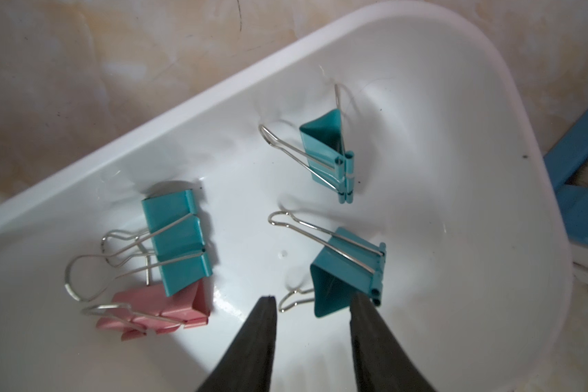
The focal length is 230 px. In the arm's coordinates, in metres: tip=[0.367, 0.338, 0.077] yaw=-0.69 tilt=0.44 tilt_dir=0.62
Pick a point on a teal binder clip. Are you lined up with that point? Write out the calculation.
Teal binder clip: at (348, 263)
Going straight down, the gripper lands at: (300, 260)
Error right in the image ≈ 0.021 m
Error up in the image ≈ 0.012 m
Image right, in the arm's axes = (cos(yaw), sin(yaw)) = (cos(-0.69), sin(-0.69)) = (0.771, -0.637)
Image up, in the arm's axes = (-sin(yaw), cos(yaw)) = (0.637, 0.771)
Move = error right · image right + error up · image up = 0.021 · (0.771, -0.637) + 0.012 · (0.637, 0.771) = (0.024, -0.004) m
Target = tip + move = (0.367, 0.338) + (0.024, -0.004) = (0.391, 0.334) m
Distance to move = √(0.024² + (-0.004)²) = 0.024 m
Lined up (within 0.02 m)? 0.024 ≥ 0.02, so no
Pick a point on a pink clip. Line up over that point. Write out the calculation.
Pink clip: at (142, 306)
Going straight down, the gripper lands at: (300, 260)
Error right in the image ≈ -0.093 m
Error up in the image ≈ -0.019 m
Image right, in the arm's axes = (cos(yaw), sin(yaw)) = (cos(-0.69), sin(-0.69)) = (0.771, -0.637)
Image up, in the arm's axes = (-sin(yaw), cos(yaw)) = (0.637, 0.771)
Move = error right · image right + error up · image up = -0.093 · (0.771, -0.637) + (-0.019) · (0.637, 0.771) = (-0.084, 0.045) m
Target = tip + move = (0.367, 0.338) + (-0.084, 0.045) = (0.283, 0.383) m
Distance to move = √((-0.084)² + 0.045²) = 0.095 m
Lined up to begin with (within 0.02 m)? 0.095 ≥ 0.02, so no
